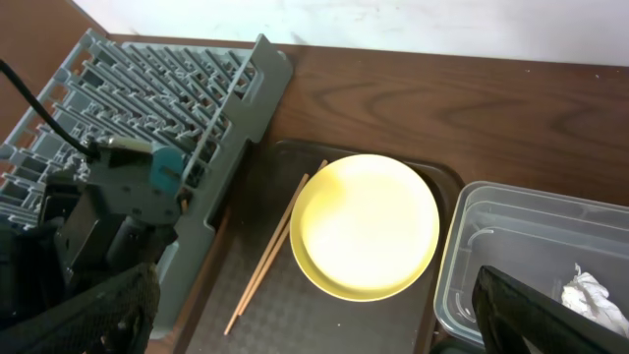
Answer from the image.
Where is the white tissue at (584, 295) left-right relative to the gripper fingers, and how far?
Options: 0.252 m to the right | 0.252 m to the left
0.252 m to the right
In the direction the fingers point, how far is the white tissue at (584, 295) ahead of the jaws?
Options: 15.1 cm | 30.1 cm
15.1 cm
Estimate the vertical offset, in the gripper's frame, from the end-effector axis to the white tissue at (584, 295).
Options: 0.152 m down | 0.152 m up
0.152 m down
